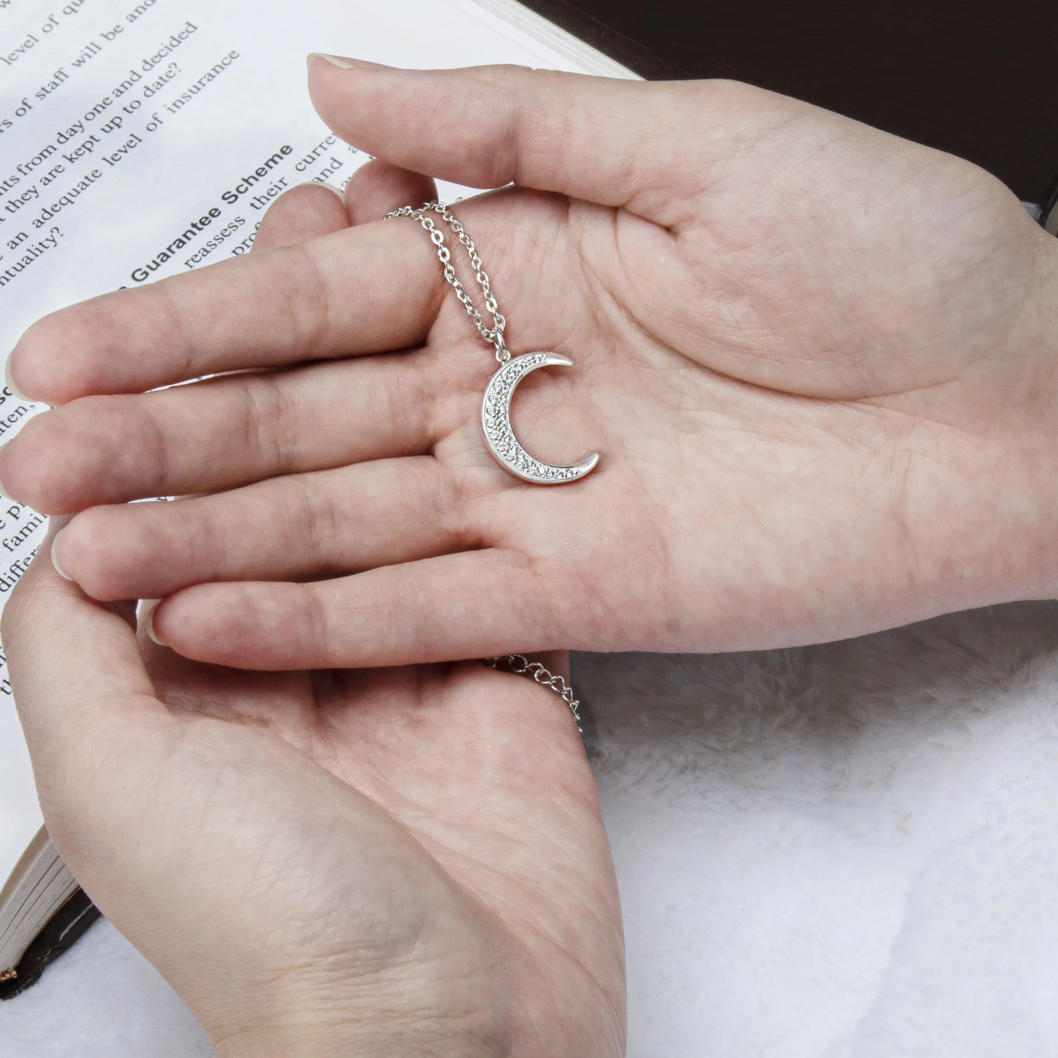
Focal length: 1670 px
### How far back from the lens is the crescent moon pendant near <505, 430> in centimetres? Return JSON.
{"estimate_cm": 28.1}

### How far back from the lens is the silver necklace near <500, 409> in centimetres? Return JSON.
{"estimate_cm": 28.3}

### How far back from the lens is point <647, 360> in centimetres? Return JSON.
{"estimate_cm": 29.5}

### How far back from the lens is point <681, 254> in centimetres? Return JSON.
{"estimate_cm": 28.5}

### How far back from the lens is point <169, 257> in centimetres? Return JSON.
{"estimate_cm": 31.9}

### How far back from the lens is point <648, 827> in centimetres? Return JSON.
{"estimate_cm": 30.2}

### Give me the direct distance from point <681, 254> to the crescent moon pendant near <505, 430>. I need it in centimetres. Return JSON.
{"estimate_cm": 4.3}

